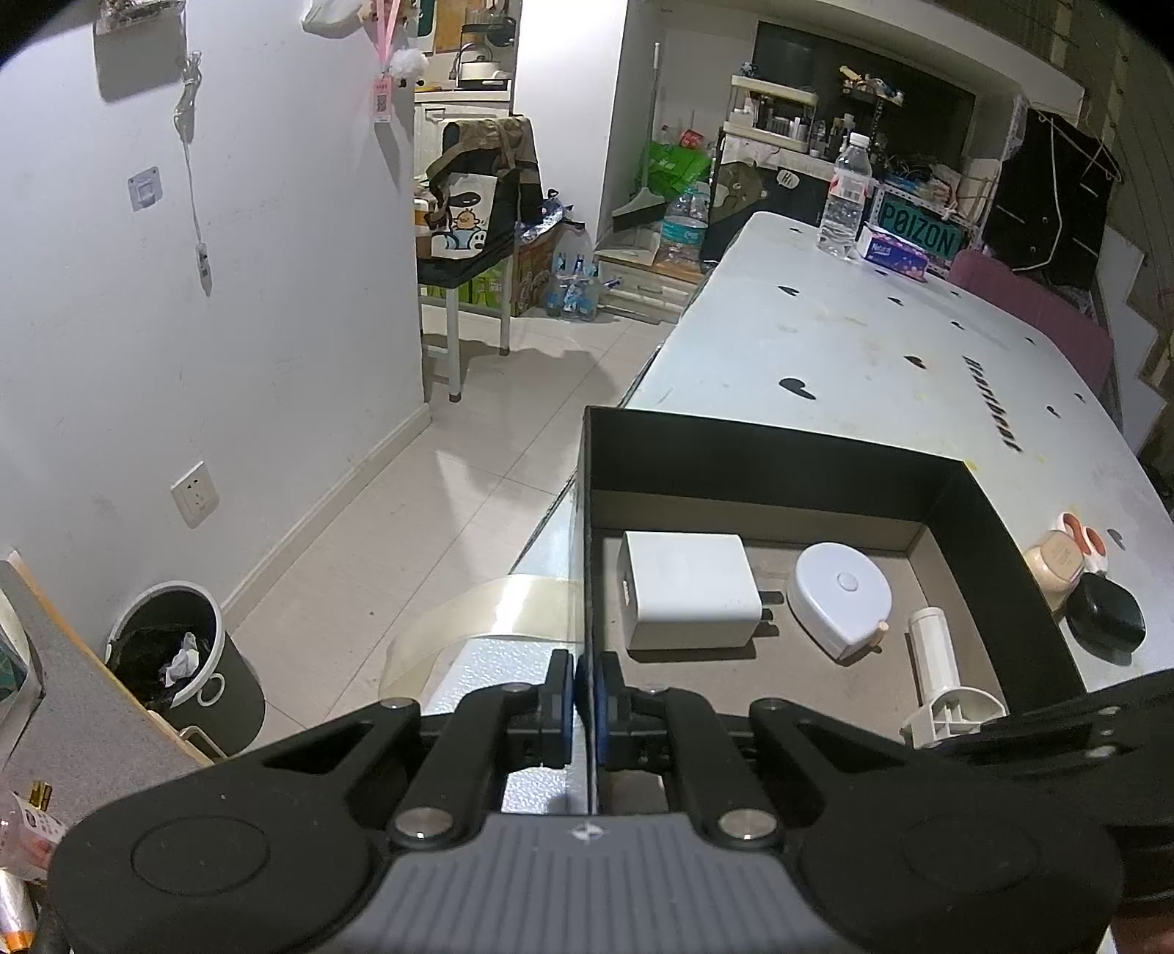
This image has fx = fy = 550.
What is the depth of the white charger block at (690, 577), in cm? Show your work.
True span ≈ 4.7 cm
Endpoints: (690, 533), (690, 649)
Span in the image = 649 − 533 = 116 px
Distance = focal length × true span / span in the image = 550 × 4.7 / 116 = 22.3 cm
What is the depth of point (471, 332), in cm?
187.3
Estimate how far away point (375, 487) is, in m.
1.300
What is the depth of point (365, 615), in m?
1.054
